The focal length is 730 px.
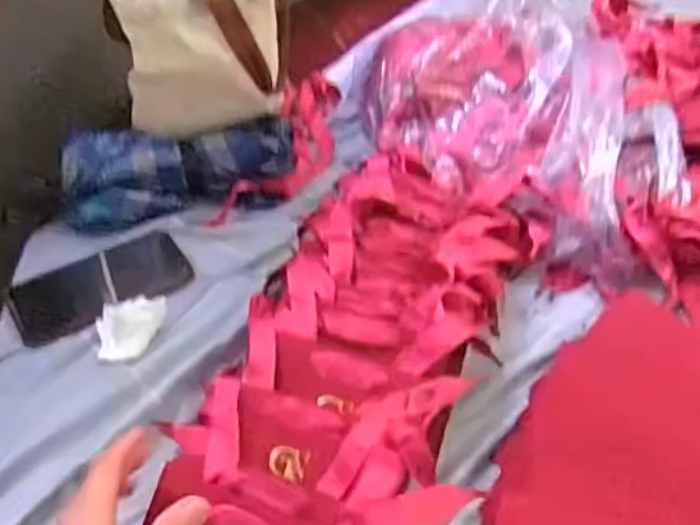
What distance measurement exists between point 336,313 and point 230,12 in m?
0.296

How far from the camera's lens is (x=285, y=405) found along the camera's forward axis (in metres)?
0.536

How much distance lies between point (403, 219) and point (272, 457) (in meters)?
0.262

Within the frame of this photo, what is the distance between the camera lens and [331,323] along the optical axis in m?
0.588

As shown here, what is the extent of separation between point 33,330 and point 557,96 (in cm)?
54.4

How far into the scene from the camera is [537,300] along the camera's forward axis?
0.699 meters

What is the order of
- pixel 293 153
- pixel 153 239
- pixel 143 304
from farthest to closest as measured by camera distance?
pixel 293 153 > pixel 153 239 > pixel 143 304

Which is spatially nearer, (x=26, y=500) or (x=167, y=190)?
(x=26, y=500)

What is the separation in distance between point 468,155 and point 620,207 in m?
0.153

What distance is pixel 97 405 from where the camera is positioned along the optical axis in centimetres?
57.2

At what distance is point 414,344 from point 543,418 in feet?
0.350

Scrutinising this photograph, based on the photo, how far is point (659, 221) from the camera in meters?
0.687

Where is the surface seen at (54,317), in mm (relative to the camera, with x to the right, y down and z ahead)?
(-266, 49, 639)

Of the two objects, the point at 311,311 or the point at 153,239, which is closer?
the point at 311,311

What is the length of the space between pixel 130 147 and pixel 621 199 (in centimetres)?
46.9

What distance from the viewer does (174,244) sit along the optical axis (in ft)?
2.310

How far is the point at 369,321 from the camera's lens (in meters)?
0.593

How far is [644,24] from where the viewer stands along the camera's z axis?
99.6cm

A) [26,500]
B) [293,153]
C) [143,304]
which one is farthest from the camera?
[293,153]

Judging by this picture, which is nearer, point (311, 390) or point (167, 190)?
point (311, 390)

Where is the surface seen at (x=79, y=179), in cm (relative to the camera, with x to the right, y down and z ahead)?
(-26.1, -8.0, 69.3)

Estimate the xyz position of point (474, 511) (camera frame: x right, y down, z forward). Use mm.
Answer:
(90, 181, 535)

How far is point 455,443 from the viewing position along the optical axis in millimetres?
578
